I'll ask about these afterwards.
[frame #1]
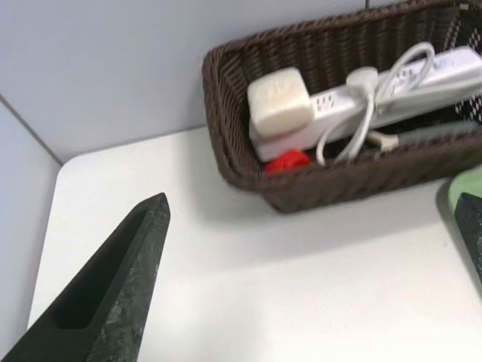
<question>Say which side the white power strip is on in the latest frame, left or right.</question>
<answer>right</answer>
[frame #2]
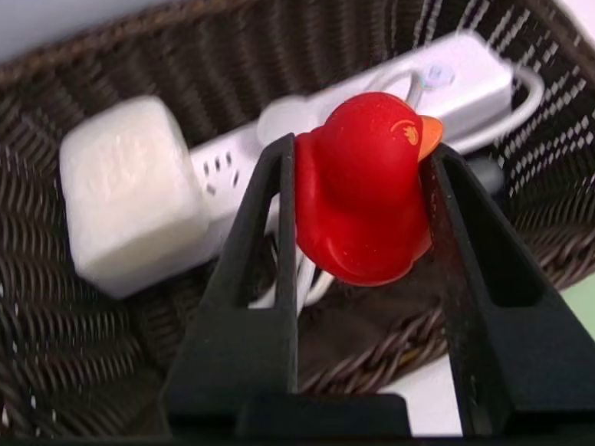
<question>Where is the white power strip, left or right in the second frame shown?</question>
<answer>right</answer>
